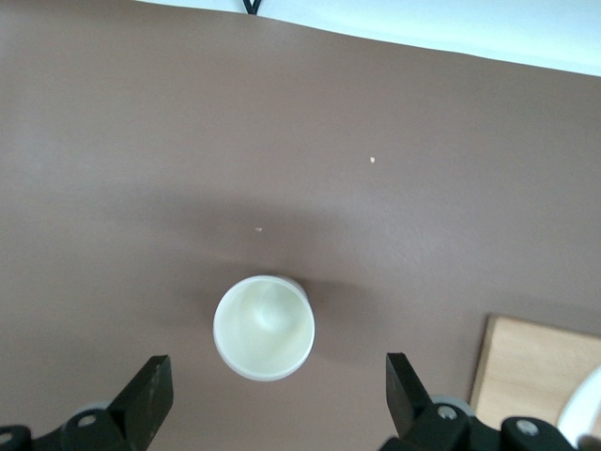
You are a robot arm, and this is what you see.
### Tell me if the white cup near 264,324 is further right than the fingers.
no

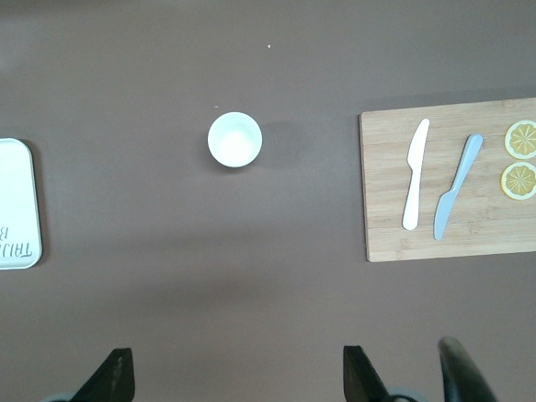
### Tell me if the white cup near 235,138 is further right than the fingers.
no

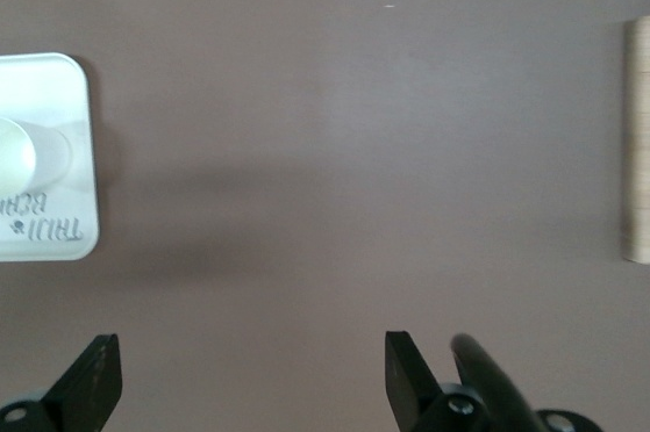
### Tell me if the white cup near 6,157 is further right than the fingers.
no

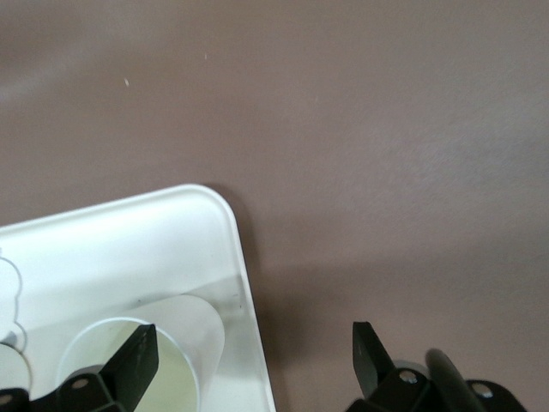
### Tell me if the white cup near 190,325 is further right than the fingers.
no

